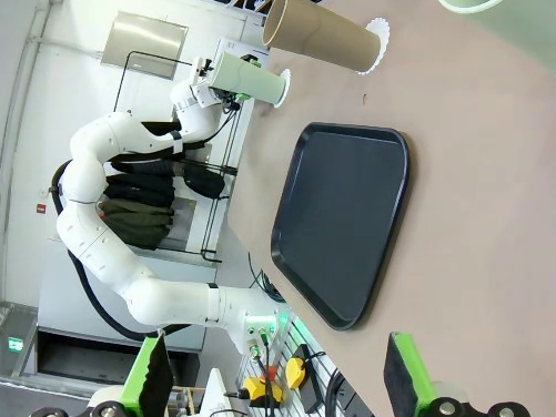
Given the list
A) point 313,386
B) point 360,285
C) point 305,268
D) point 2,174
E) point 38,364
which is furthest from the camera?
point 38,364

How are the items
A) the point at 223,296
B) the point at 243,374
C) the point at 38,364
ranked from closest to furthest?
the point at 223,296, the point at 243,374, the point at 38,364

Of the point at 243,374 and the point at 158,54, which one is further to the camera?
the point at 158,54

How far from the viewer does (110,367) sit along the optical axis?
4.938 meters

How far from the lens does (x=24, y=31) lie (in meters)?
3.158

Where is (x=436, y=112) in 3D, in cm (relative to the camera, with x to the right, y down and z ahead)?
(17.8, -10.9, 42.0)

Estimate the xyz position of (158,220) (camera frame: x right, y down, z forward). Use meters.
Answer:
(-1.222, 0.111, 3.984)

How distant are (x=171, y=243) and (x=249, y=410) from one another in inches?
139.66

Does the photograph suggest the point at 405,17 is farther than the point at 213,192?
No

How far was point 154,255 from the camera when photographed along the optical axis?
4181mm

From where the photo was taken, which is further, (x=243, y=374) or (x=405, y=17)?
(x=243, y=374)

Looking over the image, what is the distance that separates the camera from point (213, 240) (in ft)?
14.751

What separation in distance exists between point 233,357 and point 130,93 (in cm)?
284.6

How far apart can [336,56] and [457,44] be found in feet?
0.636

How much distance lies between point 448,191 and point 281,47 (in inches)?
12.09

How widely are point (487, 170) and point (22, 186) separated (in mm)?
4537

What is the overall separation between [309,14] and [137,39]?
396.6 cm

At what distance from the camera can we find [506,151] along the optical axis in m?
0.321

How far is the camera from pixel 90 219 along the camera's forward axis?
0.876 metres

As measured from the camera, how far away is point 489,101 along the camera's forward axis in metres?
0.347

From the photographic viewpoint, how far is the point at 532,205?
286 millimetres

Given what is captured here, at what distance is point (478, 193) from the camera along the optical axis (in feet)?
1.135

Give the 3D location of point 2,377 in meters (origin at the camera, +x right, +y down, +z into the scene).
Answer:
(-2.521, 1.514, 2.831)
